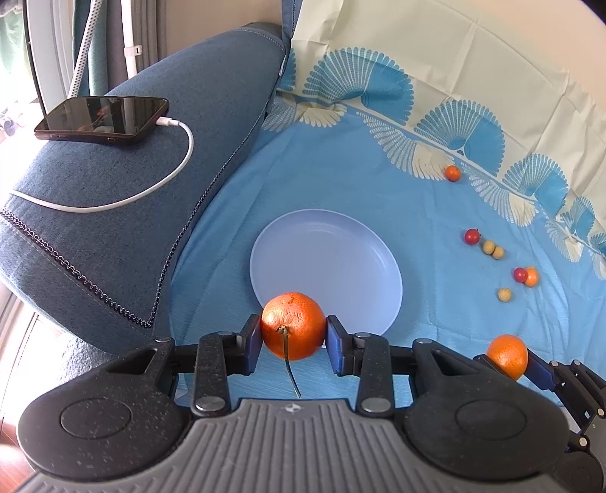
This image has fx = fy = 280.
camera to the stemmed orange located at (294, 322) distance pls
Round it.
around 13 cm
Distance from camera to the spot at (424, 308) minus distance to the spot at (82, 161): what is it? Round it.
around 17 cm
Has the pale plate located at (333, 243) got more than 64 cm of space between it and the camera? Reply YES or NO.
NO
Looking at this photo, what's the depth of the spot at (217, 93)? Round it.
around 32 cm
